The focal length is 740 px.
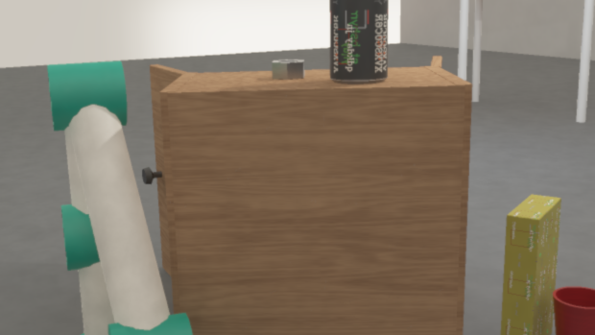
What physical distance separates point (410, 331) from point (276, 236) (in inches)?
7.61

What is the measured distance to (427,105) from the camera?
80.5 centimetres

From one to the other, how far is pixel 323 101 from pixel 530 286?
0.33 m

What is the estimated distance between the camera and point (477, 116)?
258.2 centimetres

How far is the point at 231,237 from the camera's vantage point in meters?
0.84

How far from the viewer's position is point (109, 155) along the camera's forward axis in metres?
0.79

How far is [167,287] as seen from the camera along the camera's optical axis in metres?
1.13

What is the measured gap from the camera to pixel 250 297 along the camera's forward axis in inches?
33.66

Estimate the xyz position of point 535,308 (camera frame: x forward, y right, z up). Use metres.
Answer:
(0.879, 0.279, -0.165)

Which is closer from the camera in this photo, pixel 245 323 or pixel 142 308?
pixel 142 308

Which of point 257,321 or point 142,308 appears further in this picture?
point 257,321

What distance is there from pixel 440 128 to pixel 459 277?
17.7cm

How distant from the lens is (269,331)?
0.86m

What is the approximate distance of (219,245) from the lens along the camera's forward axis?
0.84 m

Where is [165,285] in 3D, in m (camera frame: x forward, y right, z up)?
(1.137, -0.205, -0.184)

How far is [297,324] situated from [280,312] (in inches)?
0.97
